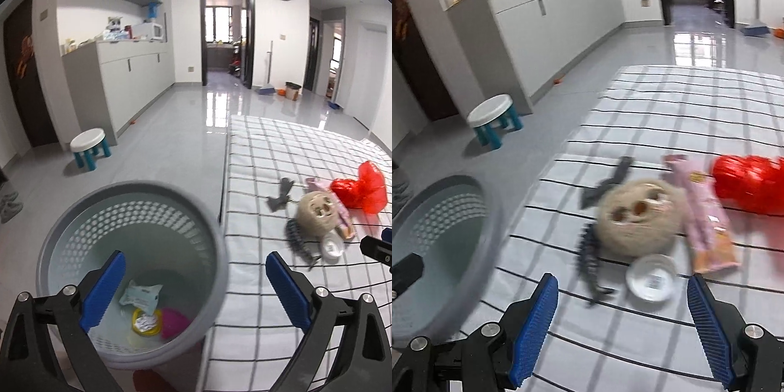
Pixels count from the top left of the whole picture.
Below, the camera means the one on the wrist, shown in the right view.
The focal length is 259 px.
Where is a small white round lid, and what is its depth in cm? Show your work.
Location: (651, 281)
Opposite edges: (626, 287), (677, 273)
Size in the image = sqrt((677 - 626)^2 + (287 - 273)^2) = 53 px
Actual size: about 4.3 cm
Distance = focal length * actual size / size in the image = 259 * 4.3 / 53 = 21.0 cm
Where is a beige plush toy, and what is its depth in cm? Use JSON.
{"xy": [636, 223], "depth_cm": 19.7}
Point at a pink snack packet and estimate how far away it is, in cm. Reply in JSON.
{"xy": [705, 219], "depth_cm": 20.9}
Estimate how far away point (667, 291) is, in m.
0.20
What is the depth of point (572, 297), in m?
0.21
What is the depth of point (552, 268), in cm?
22.8
